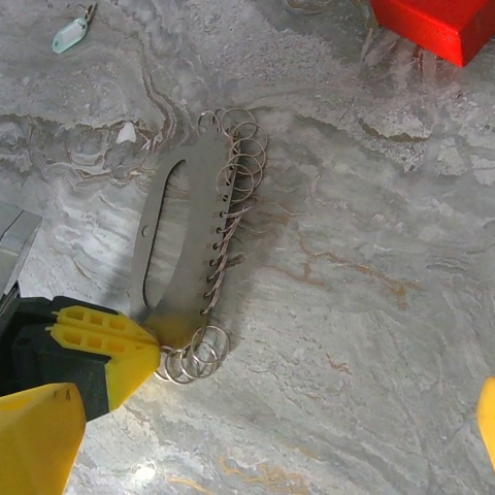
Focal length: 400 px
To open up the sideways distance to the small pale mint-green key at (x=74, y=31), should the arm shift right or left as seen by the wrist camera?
right
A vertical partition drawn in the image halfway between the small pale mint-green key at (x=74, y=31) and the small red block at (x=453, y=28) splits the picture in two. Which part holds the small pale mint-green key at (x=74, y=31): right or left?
left
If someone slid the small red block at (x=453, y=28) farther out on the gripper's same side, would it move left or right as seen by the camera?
right
